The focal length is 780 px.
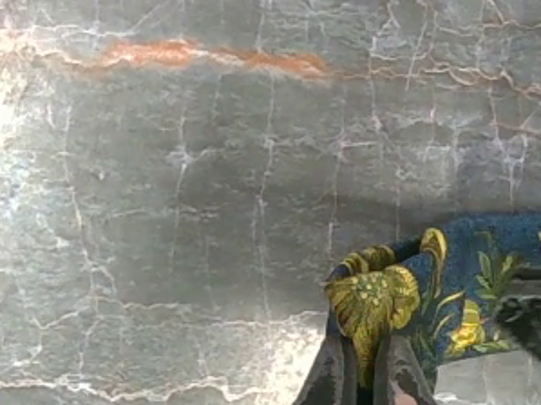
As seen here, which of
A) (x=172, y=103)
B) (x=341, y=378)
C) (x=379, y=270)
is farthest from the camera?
(x=172, y=103)

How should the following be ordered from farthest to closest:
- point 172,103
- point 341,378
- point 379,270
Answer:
point 172,103, point 379,270, point 341,378

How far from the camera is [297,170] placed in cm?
20.2

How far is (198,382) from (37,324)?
42 millimetres

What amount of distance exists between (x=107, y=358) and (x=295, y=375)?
4.8cm

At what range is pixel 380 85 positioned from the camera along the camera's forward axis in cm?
20.3

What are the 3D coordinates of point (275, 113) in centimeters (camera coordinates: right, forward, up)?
(0.2, 19.9, 2.2)

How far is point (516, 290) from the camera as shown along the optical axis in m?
0.181

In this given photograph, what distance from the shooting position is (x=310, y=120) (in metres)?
0.201

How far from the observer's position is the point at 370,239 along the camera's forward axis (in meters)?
0.208

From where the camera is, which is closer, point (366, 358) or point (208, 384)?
point (366, 358)

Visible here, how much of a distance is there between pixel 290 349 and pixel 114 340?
0.045 meters

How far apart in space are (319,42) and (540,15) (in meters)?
0.062

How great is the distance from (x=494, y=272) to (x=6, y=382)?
12.3 centimetres

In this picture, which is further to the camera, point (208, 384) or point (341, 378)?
point (208, 384)

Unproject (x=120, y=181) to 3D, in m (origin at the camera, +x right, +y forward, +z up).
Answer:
(-0.035, 0.195, 0.005)

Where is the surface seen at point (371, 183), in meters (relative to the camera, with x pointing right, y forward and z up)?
(0.027, 0.206, 0.005)

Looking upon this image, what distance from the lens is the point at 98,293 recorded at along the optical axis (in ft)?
0.647

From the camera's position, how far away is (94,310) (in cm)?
19.8

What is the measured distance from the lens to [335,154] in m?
0.203

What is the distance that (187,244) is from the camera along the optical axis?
200mm

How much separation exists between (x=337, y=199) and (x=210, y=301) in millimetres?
42

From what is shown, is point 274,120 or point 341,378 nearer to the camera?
point 341,378
